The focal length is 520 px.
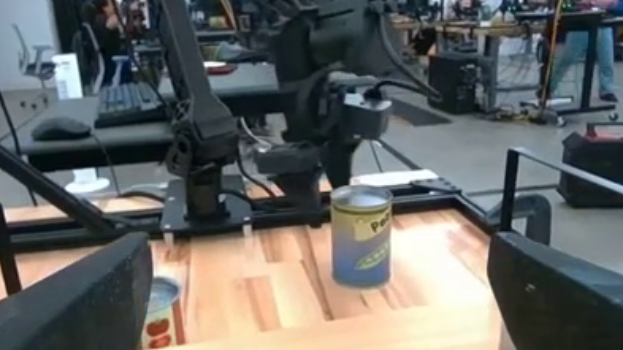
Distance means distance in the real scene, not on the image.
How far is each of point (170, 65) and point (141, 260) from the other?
2.044 ft

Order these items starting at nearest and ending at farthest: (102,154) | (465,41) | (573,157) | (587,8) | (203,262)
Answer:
(203,262)
(102,154)
(573,157)
(587,8)
(465,41)

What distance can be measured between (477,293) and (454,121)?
12.635 ft

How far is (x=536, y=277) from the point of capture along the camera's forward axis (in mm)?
93

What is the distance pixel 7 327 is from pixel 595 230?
2.795 metres

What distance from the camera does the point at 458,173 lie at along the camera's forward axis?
2979mm

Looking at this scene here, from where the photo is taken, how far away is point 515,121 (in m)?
4.147

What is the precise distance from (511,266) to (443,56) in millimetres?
4538

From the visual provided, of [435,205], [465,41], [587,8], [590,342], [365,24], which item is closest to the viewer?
[590,342]

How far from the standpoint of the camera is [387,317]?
444mm

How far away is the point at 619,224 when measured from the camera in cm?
253.9

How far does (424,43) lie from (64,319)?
4.835 m

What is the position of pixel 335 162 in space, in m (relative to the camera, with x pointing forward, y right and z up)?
(0.596, 0.027, 0.015)

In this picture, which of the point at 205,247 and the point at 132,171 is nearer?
the point at 205,247

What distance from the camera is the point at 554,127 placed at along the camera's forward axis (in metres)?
3.934

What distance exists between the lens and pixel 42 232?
711 millimetres

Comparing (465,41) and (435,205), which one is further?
(465,41)

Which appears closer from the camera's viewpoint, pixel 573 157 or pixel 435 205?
pixel 435 205

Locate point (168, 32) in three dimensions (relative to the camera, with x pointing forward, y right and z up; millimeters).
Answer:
(661, -188, 188)

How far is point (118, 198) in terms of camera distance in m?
0.831

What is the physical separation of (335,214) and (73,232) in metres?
0.387

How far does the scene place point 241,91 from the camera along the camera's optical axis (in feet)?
3.475

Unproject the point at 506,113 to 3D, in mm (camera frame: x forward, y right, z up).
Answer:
(4153, 1545, 494)
